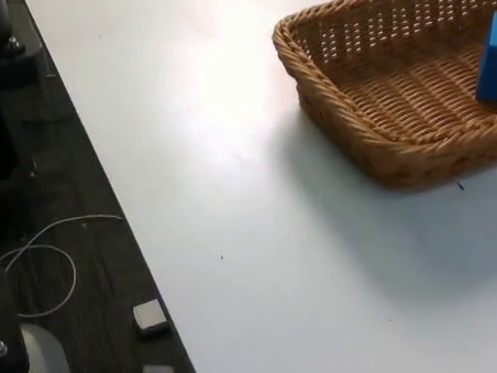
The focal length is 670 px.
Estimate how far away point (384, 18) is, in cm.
60.6
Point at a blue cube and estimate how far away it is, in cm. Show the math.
Pixel: (493, 56)
Opposite edges: (489, 28), (489, 100)
Size in pixels = 100 - 28 = 72 px
Actual size ≈ 6.0 cm
Depth = focal length * actual size / size in pixels = 670 * 6.0 / 72 = 55.8 cm
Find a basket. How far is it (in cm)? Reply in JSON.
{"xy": [399, 74], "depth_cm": 60.9}
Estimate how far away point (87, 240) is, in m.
1.482
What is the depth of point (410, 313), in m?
0.457
